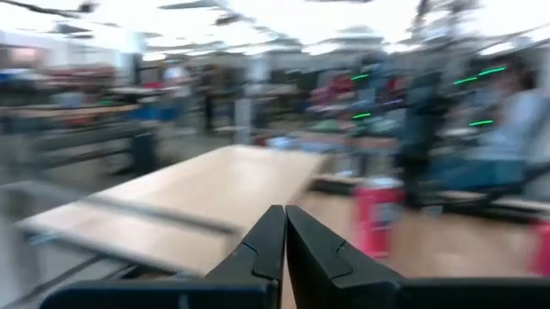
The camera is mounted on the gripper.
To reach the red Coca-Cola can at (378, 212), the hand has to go right.
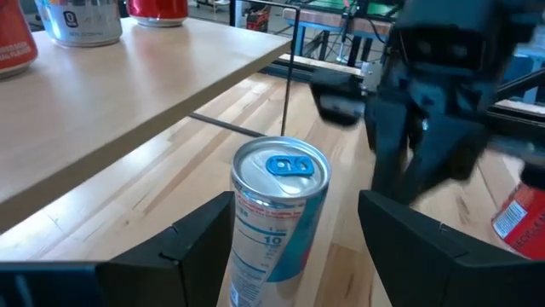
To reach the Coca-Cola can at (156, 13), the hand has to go left.
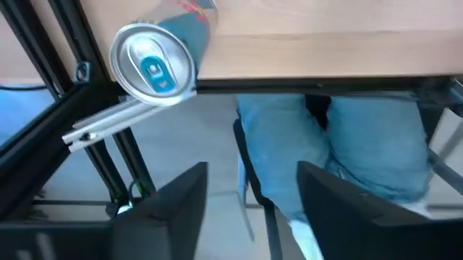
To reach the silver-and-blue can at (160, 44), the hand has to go left.
